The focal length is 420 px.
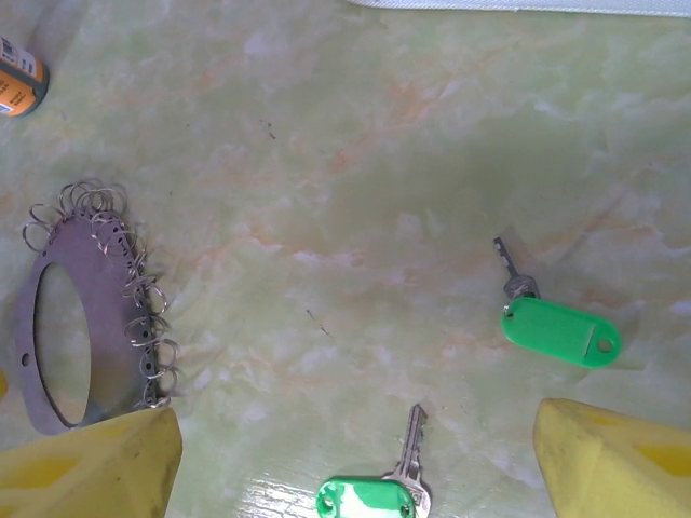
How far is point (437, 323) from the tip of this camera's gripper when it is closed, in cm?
11.8

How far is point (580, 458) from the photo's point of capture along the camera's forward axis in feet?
0.251

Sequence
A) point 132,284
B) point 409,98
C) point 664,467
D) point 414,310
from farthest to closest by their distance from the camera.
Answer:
1. point 132,284
2. point 409,98
3. point 414,310
4. point 664,467

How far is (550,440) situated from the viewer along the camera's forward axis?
0.088 meters

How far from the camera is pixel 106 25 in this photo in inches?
12.91

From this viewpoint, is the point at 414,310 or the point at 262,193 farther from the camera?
the point at 262,193

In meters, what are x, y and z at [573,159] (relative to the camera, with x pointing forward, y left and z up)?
(0.196, -0.106, 0.047)

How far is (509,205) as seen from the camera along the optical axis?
0.664 ft

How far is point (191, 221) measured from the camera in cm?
26.4

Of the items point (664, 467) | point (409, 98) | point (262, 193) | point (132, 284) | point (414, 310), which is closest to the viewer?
point (664, 467)

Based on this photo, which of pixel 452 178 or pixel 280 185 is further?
pixel 280 185

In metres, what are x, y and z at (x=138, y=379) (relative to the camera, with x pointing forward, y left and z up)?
(0.256, 0.128, -0.073)

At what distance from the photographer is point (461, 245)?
0.677 feet

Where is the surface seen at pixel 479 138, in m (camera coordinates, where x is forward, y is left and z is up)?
(0.213, -0.067, 0.062)

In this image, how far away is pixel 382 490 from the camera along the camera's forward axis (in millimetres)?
194

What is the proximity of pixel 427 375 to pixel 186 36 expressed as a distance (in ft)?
0.919

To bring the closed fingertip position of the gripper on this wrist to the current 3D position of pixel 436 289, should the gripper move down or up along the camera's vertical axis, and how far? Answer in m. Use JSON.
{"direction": "up", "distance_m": 0.022}

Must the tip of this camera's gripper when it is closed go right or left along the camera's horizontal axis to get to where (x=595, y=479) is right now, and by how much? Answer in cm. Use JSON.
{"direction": "right", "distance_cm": 4.1}

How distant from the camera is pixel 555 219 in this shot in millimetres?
194

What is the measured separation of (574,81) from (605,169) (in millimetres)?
48

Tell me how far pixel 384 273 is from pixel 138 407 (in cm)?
16.9

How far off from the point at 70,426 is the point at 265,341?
0.491ft

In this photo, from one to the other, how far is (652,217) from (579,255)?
0.034 m

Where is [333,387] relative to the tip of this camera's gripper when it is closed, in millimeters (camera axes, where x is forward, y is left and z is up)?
(122, 10, -29)

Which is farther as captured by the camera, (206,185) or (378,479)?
(206,185)

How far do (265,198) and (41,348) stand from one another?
0.194 m

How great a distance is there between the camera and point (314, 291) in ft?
0.747
